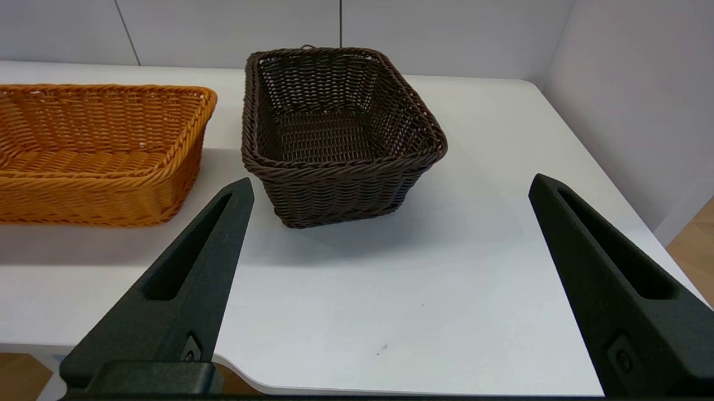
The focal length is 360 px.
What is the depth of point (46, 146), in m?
0.47
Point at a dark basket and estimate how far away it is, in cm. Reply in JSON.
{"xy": [340, 134], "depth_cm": 53.2}
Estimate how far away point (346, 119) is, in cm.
56.2
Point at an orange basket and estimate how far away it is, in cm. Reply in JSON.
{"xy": [95, 150], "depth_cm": 47.5}
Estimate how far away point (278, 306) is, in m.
0.31
